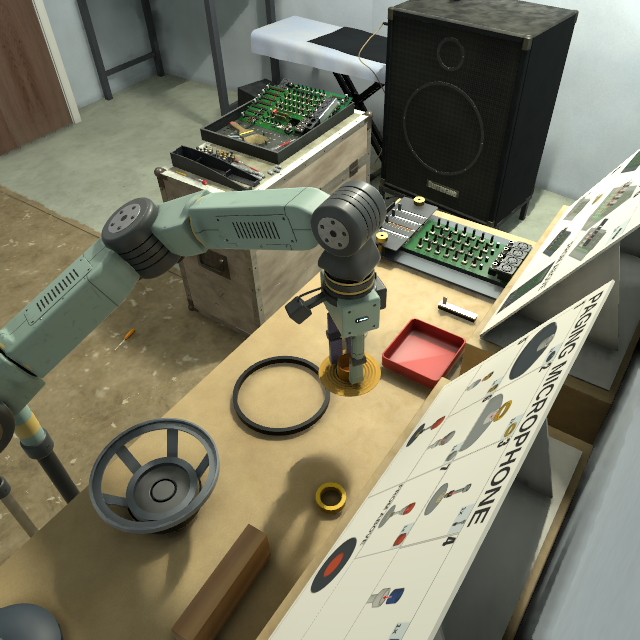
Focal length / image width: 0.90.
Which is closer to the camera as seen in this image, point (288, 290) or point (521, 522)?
point (521, 522)

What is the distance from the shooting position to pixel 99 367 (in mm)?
2207

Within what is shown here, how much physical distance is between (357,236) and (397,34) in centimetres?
204.8

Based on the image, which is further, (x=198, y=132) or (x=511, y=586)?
(x=198, y=132)

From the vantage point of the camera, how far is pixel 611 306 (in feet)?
2.689

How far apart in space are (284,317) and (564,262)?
1.734ft

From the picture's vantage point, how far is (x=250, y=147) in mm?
2020

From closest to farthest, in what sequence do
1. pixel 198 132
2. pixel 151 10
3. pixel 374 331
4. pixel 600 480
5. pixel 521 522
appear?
pixel 600 480
pixel 521 522
pixel 374 331
pixel 198 132
pixel 151 10

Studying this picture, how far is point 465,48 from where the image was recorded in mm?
2196

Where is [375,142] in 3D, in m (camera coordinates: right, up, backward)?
(0.307, 0.982, -3.207)

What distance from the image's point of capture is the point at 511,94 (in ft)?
7.118

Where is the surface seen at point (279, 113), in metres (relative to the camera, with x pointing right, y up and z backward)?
(-0.153, 0.781, -2.194)

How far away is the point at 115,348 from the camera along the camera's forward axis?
2.278m

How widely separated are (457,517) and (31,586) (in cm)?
61.8

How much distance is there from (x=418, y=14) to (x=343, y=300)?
1.948m

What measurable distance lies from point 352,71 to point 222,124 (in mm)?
900

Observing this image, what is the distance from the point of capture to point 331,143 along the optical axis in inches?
82.93

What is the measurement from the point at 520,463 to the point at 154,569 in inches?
21.94

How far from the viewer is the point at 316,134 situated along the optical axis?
2.112 m

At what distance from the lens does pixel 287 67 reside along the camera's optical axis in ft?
12.197

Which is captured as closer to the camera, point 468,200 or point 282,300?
point 282,300

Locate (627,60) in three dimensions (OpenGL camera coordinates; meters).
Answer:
(1.301, 1.098, -2.453)

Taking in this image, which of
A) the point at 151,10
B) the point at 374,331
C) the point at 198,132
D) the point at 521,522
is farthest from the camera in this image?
the point at 151,10
